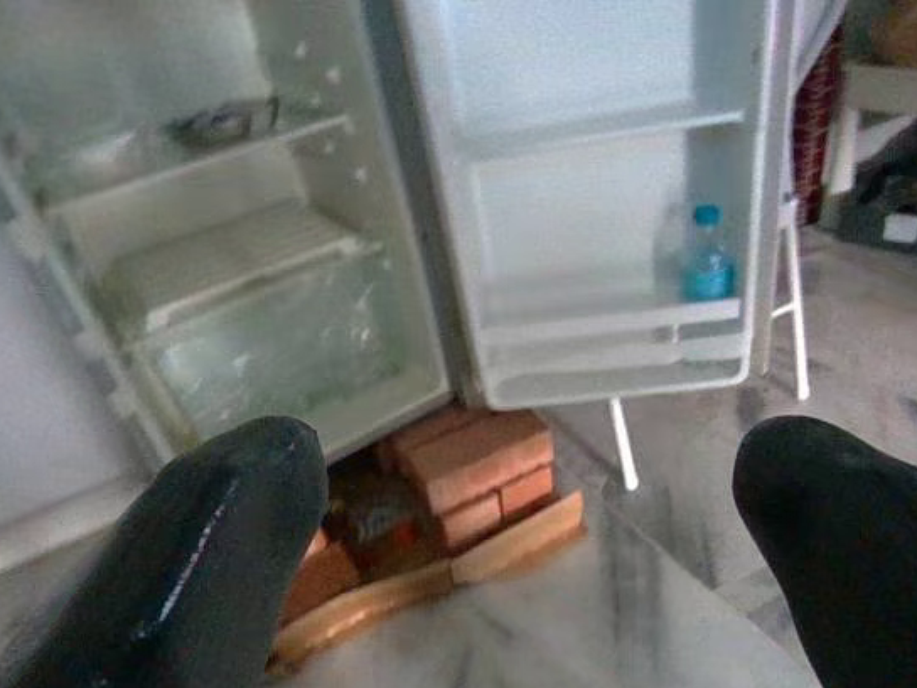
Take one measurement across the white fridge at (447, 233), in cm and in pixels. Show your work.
Actual span ≈ 81.0 cm
Opposite edges: (9, 233), (774, 233)
Span in the image = 774 - 9 = 765 px
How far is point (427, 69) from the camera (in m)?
0.686
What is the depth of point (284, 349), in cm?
94.3
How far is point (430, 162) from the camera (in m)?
0.722
